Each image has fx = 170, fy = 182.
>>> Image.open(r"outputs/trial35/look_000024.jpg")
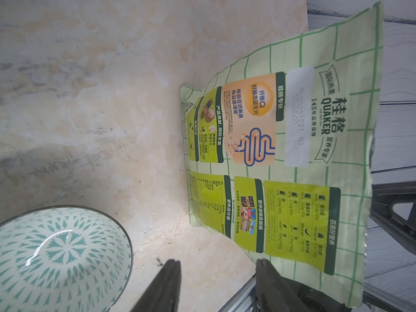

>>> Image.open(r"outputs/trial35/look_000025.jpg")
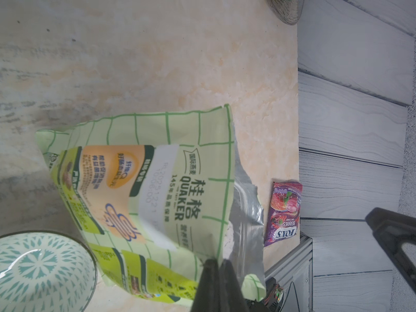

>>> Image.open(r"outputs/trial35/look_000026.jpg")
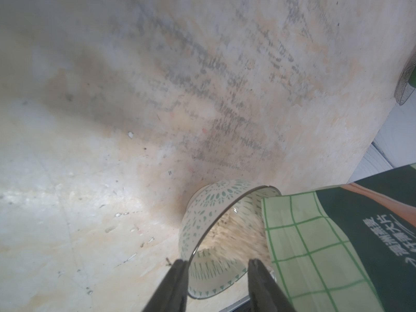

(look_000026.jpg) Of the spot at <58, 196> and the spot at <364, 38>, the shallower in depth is the spot at <58, 196>.
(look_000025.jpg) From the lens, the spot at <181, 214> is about 10.6 centimetres away.
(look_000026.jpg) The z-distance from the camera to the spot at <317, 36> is 19.7 centimetres.
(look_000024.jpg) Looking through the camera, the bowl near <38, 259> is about 17.1 centimetres away.
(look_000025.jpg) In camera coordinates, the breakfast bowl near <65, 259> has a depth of 21.5 centimetres.
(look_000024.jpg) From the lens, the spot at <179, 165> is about 26.0 centimetres away.
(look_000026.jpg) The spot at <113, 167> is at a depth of 12.6 centimetres.
